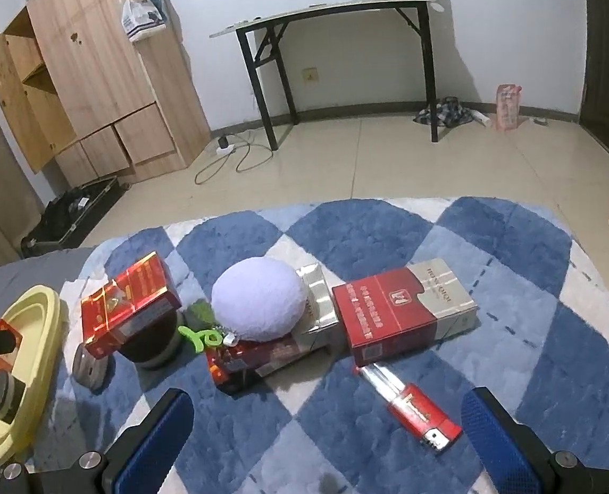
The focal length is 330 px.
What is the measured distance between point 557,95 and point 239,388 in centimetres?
217.6

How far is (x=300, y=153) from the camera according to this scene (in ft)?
5.342

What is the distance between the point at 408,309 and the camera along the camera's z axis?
0.687ft

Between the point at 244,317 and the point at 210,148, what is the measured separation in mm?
1987

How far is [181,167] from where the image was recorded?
6.080 ft

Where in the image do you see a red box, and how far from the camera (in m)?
(127,299), 0.242 m

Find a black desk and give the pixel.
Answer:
(338,10)

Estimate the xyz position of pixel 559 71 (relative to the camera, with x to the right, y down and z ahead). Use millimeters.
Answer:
(1406, -1102, 1282)

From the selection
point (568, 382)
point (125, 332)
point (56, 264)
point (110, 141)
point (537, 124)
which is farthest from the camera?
point (110, 141)

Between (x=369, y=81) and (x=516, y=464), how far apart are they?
197.2 centimetres

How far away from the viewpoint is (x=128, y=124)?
1.659 m

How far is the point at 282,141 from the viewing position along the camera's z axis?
178.7cm

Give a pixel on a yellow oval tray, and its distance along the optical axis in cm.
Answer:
[42, 336], 33.8 cm

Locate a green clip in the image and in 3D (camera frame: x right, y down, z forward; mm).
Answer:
[199, 336], at (-67, 55, 198)

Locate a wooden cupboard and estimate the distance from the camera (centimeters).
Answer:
(93,66), 139.6 centimeters

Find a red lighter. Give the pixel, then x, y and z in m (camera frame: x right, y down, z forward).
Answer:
(410, 405), at (0.066, 0.098, 0.183)

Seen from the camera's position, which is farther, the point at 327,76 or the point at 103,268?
the point at 327,76

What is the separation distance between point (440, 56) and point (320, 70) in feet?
2.209

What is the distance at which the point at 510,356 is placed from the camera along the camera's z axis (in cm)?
18.7

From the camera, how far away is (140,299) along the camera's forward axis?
23.9 centimetres

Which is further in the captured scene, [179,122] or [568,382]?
[179,122]

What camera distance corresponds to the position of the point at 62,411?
0.286 metres

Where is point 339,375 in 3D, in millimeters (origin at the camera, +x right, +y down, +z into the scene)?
(25, 91, 223)
